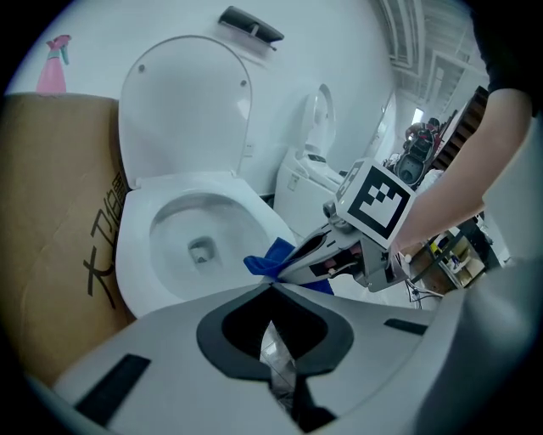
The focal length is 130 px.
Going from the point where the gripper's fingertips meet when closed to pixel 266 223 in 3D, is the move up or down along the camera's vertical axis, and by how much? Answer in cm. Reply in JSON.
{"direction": "up", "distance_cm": 4.4}

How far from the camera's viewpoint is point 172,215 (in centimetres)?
34.6

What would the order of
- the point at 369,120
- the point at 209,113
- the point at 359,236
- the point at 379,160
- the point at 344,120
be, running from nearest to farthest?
the point at 359,236 → the point at 209,113 → the point at 344,120 → the point at 369,120 → the point at 379,160

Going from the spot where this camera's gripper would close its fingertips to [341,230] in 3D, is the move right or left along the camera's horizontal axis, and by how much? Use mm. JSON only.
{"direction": "right", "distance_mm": 75}

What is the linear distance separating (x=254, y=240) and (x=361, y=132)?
2290 millimetres

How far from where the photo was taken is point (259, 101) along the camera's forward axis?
0.56m

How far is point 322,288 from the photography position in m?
0.17

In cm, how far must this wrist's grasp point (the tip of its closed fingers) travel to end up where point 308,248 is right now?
10.6

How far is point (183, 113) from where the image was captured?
23.9 cm

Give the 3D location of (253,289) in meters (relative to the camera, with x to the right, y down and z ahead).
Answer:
(-0.014, 0.054, 0.092)

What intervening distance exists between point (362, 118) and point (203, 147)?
2.10m

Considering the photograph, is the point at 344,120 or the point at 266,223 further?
the point at 344,120

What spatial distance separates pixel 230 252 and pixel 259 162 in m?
0.66

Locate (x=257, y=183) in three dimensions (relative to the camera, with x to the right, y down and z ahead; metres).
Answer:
(-0.101, -0.270, 0.961)

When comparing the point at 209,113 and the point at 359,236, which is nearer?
the point at 359,236

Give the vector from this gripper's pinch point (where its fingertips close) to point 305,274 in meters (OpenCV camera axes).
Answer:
(0.037, 0.017, 0.043)

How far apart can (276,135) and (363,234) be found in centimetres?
88.3

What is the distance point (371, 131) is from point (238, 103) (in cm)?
265.8

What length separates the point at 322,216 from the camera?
2.581 feet

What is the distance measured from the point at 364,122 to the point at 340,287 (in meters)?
2.18

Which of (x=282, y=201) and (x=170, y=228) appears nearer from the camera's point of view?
(x=170, y=228)

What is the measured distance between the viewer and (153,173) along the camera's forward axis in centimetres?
27.6

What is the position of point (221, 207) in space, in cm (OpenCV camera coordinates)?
(-16.7, -3.9, 41.5)

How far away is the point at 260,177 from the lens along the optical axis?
3.075 ft

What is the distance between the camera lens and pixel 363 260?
0.11 meters

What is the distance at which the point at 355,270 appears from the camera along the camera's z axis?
14.8cm

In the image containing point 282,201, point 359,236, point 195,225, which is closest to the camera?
point 359,236
